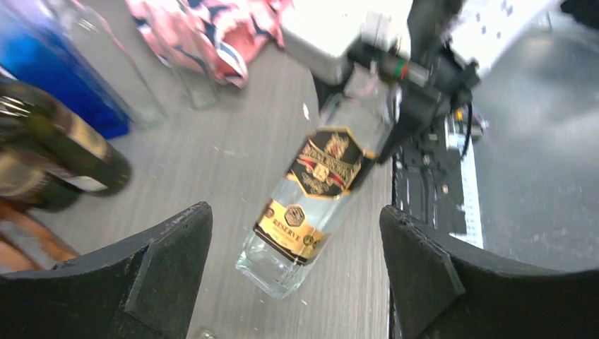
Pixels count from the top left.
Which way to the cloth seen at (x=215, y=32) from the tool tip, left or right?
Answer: Left
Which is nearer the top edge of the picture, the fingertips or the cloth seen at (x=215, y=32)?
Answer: The cloth seen at (x=215, y=32)
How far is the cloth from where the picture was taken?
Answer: 457mm
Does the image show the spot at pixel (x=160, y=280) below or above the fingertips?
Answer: Below
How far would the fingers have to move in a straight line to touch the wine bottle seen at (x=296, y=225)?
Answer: 132mm
